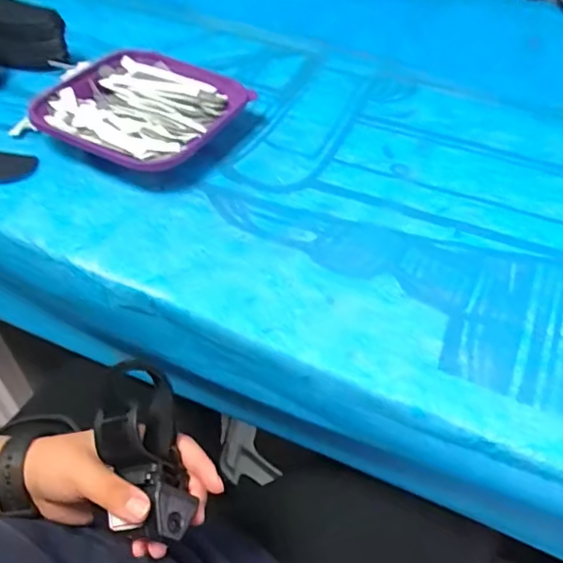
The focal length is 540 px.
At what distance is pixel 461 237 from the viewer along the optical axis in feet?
1.725

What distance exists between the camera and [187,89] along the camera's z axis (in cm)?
61.1

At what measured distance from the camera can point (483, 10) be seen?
0.945 meters

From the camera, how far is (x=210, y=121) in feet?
1.912

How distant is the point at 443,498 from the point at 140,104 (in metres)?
0.519

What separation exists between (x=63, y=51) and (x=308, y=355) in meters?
0.525

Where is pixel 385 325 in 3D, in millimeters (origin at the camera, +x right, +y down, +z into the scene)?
(86, 37, 442)

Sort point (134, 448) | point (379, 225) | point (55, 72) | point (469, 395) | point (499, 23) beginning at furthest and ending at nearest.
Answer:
point (499, 23)
point (55, 72)
point (379, 225)
point (469, 395)
point (134, 448)

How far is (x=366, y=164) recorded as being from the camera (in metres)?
0.600

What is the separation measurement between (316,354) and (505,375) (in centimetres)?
14.9

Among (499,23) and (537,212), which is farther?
(499,23)

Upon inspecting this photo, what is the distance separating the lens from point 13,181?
1.753 feet

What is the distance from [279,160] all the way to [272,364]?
10.06 inches

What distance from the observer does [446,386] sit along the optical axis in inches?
16.11

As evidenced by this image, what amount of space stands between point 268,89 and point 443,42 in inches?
12.43

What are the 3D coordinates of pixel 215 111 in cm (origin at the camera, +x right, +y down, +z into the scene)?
(-7.4, -19.0, 60.1)

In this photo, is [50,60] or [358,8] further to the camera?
[358,8]

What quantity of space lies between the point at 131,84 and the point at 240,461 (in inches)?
27.49

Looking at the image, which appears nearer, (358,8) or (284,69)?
(284,69)

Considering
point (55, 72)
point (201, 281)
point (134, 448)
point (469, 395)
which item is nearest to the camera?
point (134, 448)

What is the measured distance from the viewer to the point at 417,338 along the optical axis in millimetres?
436

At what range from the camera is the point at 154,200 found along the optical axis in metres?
0.529

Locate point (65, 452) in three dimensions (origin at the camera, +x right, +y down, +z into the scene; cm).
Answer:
(-14.3, 11.3, 35.6)
